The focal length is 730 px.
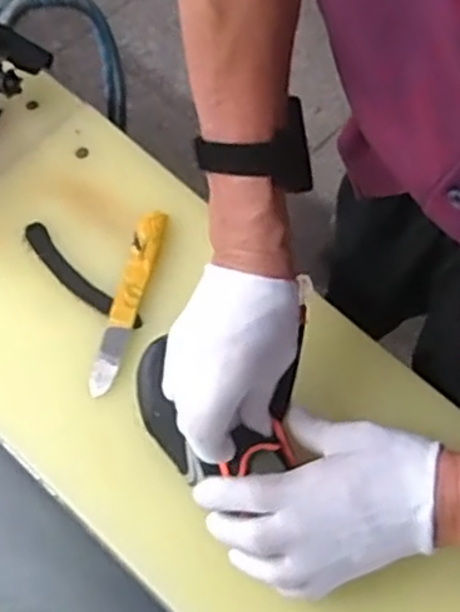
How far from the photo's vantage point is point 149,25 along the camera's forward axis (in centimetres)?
169.4

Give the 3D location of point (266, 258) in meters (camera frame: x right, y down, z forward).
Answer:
(0.024, -0.032, 0.476)

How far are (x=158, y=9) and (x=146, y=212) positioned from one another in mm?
1220

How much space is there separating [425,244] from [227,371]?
0.19 m

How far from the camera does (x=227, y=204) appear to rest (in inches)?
18.88

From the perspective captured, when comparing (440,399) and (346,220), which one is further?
(346,220)

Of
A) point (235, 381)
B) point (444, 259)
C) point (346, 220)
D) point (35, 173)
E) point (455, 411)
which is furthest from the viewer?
point (346, 220)

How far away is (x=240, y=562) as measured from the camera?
521 millimetres

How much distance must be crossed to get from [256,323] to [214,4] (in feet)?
0.65

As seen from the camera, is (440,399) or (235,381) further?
(440,399)

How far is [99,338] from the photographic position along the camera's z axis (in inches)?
24.18

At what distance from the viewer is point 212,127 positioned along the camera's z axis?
452 mm

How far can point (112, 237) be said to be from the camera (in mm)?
664

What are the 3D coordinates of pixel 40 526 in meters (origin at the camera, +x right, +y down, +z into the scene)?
(-0.154, 0.178, 0.620)

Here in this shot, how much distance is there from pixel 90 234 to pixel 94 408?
164 millimetres

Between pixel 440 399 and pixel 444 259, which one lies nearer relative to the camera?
pixel 444 259

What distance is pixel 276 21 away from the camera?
0.42 metres

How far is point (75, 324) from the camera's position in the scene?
2.033 ft

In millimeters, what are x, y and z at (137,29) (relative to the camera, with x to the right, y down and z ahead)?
(-220, -660, 1690)

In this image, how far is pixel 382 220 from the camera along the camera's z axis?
0.61 meters

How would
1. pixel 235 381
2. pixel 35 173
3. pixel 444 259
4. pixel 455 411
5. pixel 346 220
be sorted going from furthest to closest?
pixel 346 220
pixel 35 173
pixel 455 411
pixel 444 259
pixel 235 381

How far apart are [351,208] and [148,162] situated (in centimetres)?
20.0

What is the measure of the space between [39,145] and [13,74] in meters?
0.07
